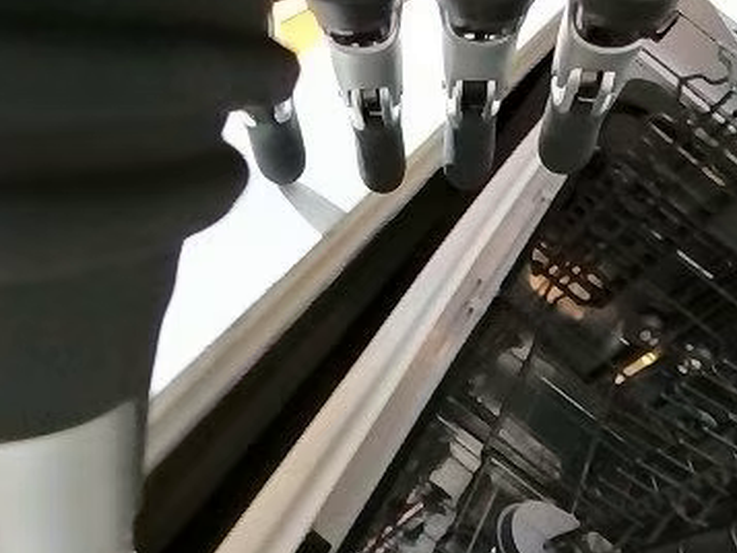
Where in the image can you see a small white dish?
[548,549]

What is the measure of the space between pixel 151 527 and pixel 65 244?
118 millimetres

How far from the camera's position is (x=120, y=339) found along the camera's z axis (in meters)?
0.063

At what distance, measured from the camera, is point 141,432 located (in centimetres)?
7.1

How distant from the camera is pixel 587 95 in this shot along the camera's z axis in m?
0.159

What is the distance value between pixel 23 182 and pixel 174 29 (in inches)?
0.69

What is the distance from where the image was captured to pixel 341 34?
14.0 cm

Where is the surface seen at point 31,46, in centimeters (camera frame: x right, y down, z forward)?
(-2.4, -1.6, 4.9)

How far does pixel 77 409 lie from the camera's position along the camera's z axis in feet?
0.204

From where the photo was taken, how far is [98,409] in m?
0.064

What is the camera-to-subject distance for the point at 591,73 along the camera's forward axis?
149mm

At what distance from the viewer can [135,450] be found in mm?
70

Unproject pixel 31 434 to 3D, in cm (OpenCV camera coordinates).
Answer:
(-3.2, 1.5, 6.1)
